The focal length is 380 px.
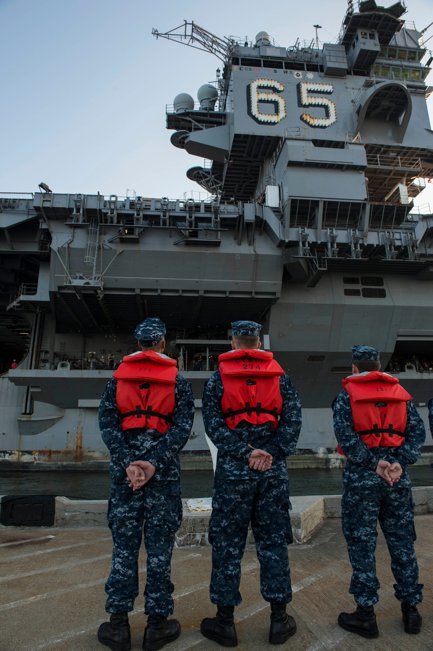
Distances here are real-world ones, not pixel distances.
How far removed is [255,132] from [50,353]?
1412 cm

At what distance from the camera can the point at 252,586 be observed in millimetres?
2982

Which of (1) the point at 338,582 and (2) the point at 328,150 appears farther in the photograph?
(2) the point at 328,150

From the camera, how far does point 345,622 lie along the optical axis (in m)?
2.29

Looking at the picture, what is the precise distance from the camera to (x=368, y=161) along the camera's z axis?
61.2 ft

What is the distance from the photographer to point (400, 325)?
53.4 ft

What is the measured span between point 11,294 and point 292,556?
18662 mm

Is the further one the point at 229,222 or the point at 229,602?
the point at 229,222

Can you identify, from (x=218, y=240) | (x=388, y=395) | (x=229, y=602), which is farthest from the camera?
(x=218, y=240)

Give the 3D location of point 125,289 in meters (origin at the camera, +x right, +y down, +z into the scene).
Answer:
(-3.62, -1.43, 14.92)

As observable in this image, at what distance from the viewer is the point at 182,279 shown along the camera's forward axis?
591 inches

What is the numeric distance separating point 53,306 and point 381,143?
17.0 meters

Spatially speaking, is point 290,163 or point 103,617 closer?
point 103,617

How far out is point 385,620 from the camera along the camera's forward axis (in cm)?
244

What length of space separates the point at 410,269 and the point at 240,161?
9804 millimetres

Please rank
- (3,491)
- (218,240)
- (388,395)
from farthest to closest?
1. (218,240)
2. (3,491)
3. (388,395)

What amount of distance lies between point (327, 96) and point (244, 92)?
419cm

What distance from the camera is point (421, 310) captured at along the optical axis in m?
16.2

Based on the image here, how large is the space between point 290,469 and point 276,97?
57.2ft

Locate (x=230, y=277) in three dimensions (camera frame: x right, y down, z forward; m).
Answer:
(0.55, -1.95, 15.19)

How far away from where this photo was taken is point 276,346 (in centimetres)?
1580

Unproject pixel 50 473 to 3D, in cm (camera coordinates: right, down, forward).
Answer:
(-716, 637, 1625)

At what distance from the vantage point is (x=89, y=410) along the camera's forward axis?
1692cm
